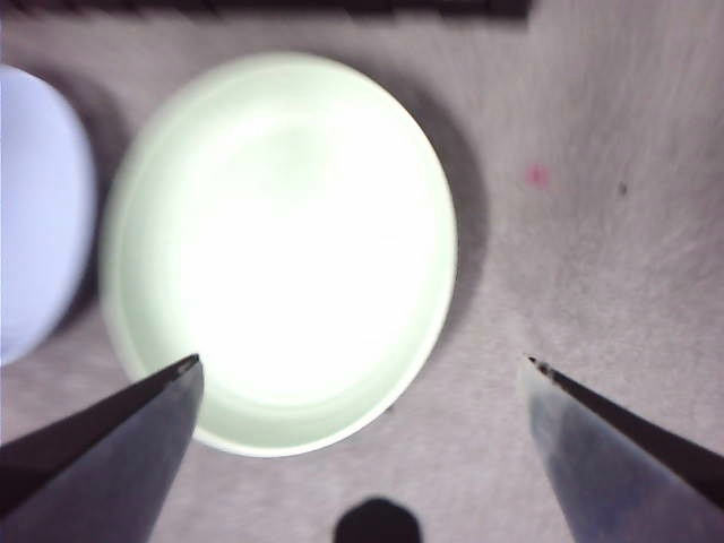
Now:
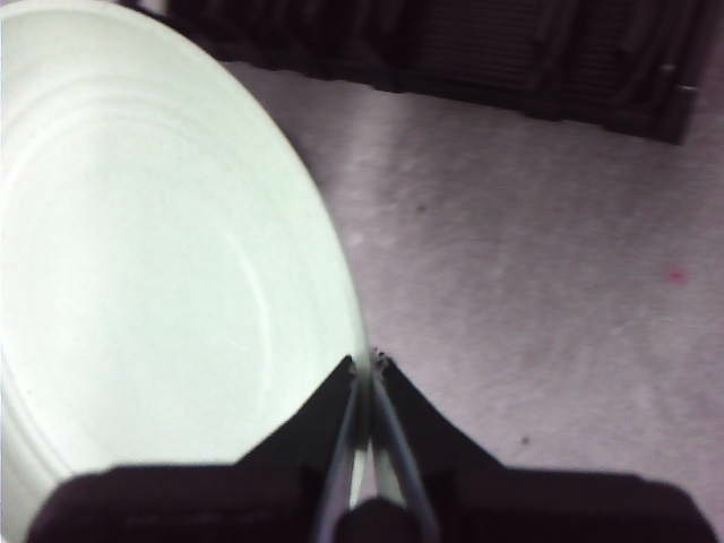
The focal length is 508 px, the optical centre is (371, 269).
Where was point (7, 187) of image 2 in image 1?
out of view
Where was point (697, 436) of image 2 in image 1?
[587, 367]
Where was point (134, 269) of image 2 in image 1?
out of view
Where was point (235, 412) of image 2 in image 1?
out of view
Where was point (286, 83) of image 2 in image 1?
[83, 27]
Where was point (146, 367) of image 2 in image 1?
out of view
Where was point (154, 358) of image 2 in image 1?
out of view
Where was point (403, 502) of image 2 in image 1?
on the gripper
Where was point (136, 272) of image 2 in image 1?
out of view
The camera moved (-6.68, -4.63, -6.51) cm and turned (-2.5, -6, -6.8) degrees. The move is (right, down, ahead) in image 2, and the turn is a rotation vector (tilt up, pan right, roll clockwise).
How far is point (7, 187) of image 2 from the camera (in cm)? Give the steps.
In image 1: out of view, so can't triangulate
Estimated depth ≈ 19.0 cm
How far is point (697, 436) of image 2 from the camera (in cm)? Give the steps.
In image 1: (587, 367)
Lens distortion: small
Without the rotation = (587, 367) rotated by (2.5, 6, 6.8) degrees = (638, 378)
Parallax in x = 638 - 697 = -59 px
Pixels from centre = 638 - 371 = 267 px
Depth = (focal length × move right - pixels from centre × move ahead) / parallax = (508 × (-6.68) - 267 × (-6.51)) / (-59) = (-3393.44 - (-1738.17)) / (-59) = -1655.27 / (-59) = 28.1 cm
